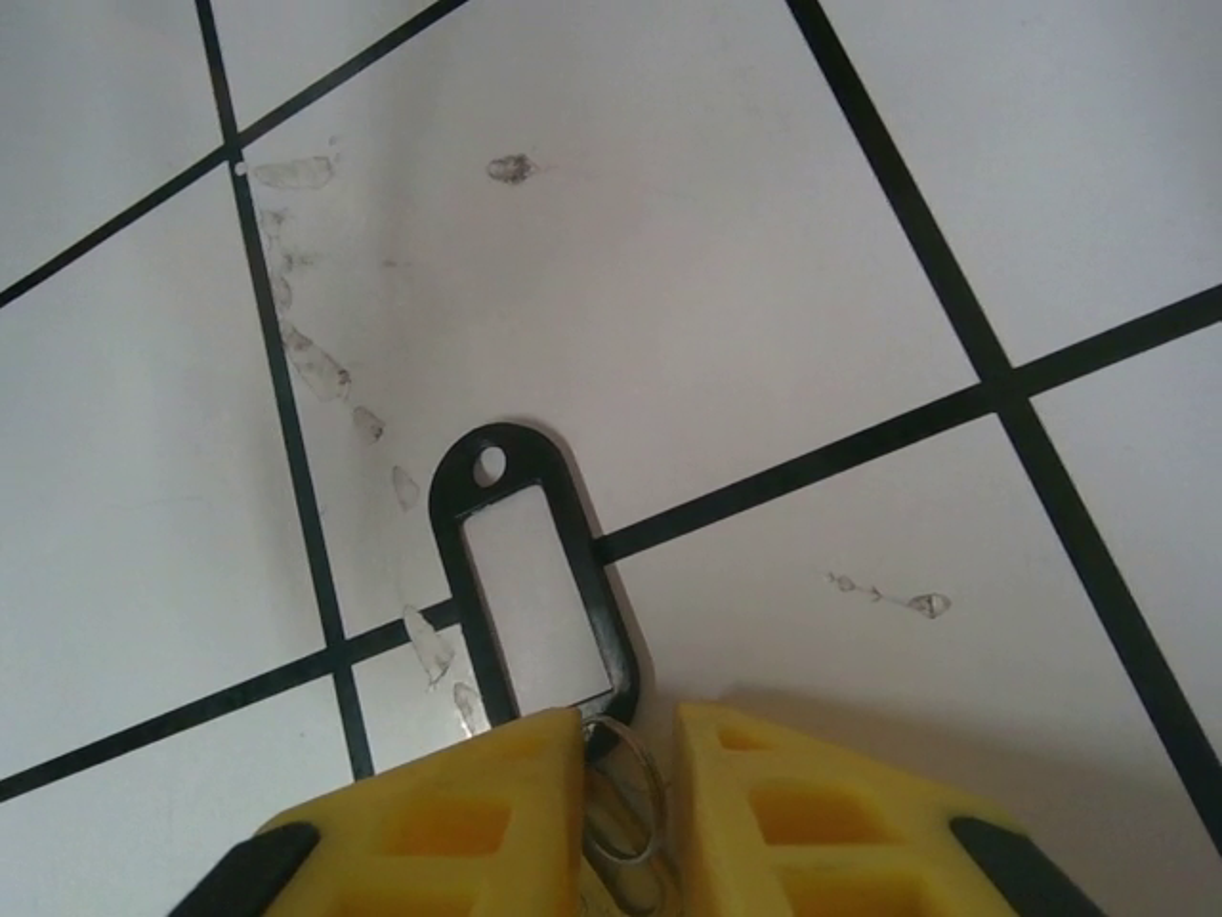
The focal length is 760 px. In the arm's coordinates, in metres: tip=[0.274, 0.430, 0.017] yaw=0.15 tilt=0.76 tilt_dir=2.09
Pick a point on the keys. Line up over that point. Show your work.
Keys: pixel (526, 574)
Spot straight below the gripper: (635, 741)
Gap right in the image ≈ -0.016 m
Gap up in the image ≈ 0.023 m
Image right, in the arm's axes = (cos(yaw), sin(yaw)) = (cos(0.15), sin(0.15)) = (0.989, 0.149)
Image up, in the arm's axes = (-sin(yaw), cos(yaw)) = (-0.149, 0.989)
Move = gap right × image right + gap up × image up = -0.016 × (0.989, 0.149) + 0.023 × (-0.149, 0.989) = (-0.019, 0.020) m
New position = tip + move = (0.274, 0.430) + (-0.019, 0.020) = (0.255, 0.450) m
Distance to move = √((-0.019)² + 0.020²) = 0.028 m
Lined up before moving (within 0.02 m)? 0.028 ≥ 0.02, so no
